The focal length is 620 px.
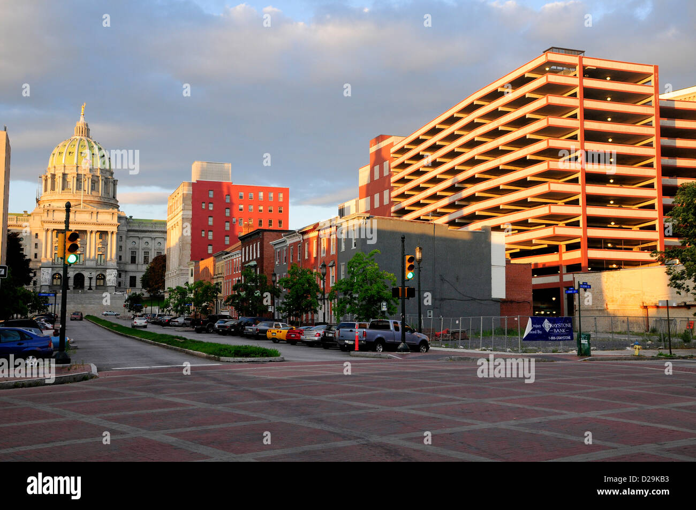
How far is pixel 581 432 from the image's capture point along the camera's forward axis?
10.3 meters

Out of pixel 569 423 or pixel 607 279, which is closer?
pixel 569 423

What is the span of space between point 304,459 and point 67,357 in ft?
56.1

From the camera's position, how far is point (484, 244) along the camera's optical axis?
209 feet

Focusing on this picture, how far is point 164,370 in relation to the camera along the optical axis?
22.5m

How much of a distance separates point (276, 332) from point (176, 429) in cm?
3785

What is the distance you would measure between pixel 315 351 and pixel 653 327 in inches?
1147

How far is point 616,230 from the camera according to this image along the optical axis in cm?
7350

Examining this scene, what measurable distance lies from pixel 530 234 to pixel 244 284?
34.7m

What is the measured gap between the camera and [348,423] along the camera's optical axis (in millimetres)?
11047

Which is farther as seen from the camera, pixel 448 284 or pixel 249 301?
pixel 249 301

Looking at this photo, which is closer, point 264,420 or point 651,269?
point 264,420

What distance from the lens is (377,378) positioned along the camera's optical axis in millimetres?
19547

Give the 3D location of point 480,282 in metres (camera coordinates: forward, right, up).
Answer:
(62.94, 13.38, -2.76)

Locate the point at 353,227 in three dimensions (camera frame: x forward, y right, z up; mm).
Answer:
(57281, 467, 2558)

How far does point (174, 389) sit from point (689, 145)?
8158 centimetres

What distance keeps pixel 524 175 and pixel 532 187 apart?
5.78 ft

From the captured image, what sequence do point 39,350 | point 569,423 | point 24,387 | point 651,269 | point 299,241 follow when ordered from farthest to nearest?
point 299,241 > point 651,269 > point 39,350 > point 24,387 > point 569,423

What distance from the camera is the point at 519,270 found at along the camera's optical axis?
2670 inches

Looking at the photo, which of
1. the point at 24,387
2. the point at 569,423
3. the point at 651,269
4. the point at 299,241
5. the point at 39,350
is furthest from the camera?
the point at 299,241

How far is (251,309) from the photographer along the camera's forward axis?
71.2m

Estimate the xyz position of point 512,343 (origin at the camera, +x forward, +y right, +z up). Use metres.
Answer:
(41.66, 10.96, -5.94)

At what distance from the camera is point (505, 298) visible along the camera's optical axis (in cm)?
6550
